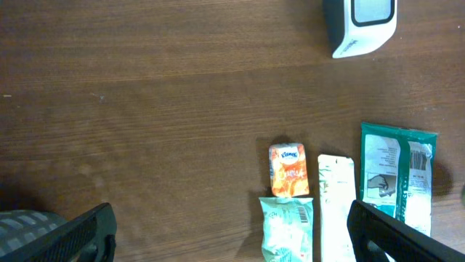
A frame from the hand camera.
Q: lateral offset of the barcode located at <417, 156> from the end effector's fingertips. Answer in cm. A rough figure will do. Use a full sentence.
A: Lining my fingers up with the barcode located at <417, 156> takes a sideways move of 31 cm right.
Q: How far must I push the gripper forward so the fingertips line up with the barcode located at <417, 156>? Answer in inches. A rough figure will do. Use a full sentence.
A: The fingertips would draw level with the barcode located at <417, 156> after a forward move of 10 in.
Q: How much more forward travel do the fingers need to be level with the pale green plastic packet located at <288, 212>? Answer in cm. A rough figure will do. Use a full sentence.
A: To be level with the pale green plastic packet located at <288, 212>, the gripper must still advance 19 cm.
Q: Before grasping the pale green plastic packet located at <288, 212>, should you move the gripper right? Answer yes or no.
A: Yes
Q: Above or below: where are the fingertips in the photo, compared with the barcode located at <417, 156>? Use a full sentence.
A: In the photo, the fingertips are below the barcode located at <417, 156>.
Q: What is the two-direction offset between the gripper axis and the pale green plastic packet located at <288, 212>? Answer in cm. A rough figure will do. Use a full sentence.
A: The sideways and vertical offset from the gripper's axis to the pale green plastic packet located at <288, 212> is 8 cm right and 18 cm down.
